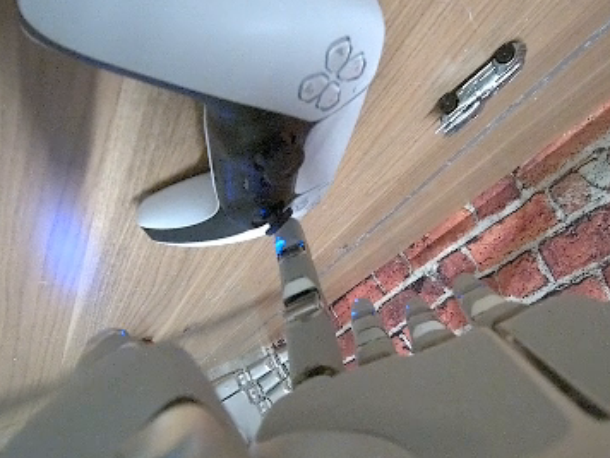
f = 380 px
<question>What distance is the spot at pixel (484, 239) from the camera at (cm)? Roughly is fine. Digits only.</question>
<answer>69</answer>
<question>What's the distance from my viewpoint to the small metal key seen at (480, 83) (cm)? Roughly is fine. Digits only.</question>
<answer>28</answer>
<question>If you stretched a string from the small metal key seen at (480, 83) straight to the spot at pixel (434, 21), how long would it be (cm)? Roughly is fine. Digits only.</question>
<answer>9</answer>
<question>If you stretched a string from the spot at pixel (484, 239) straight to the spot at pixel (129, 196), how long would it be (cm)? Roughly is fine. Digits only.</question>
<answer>64</answer>
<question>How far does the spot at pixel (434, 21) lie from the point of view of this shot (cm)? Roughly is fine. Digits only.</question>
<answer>21</answer>
